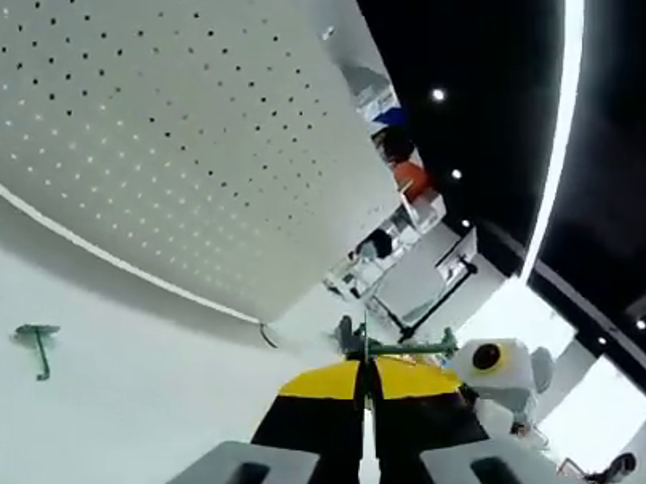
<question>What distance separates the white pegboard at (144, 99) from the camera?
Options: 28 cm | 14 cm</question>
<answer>28 cm</answer>
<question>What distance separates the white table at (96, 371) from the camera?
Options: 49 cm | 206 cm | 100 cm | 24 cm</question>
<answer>24 cm</answer>
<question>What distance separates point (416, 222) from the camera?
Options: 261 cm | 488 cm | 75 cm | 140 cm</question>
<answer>488 cm</answer>
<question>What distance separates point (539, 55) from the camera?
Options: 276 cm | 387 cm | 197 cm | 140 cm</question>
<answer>197 cm</answer>
